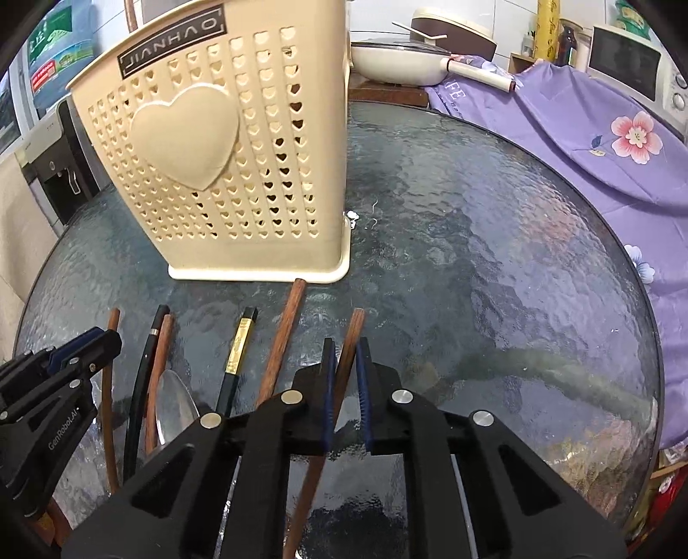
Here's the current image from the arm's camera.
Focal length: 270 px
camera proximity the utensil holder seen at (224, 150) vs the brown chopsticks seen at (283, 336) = the utensil holder
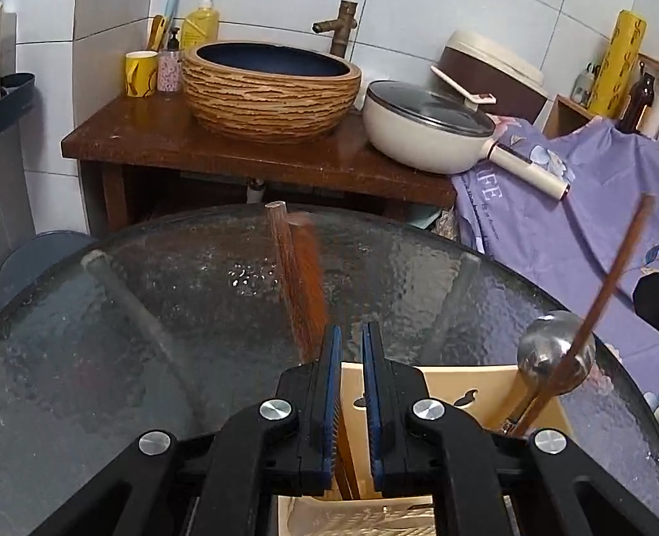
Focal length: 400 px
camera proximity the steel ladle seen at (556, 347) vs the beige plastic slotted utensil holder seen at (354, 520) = the beige plastic slotted utensil holder
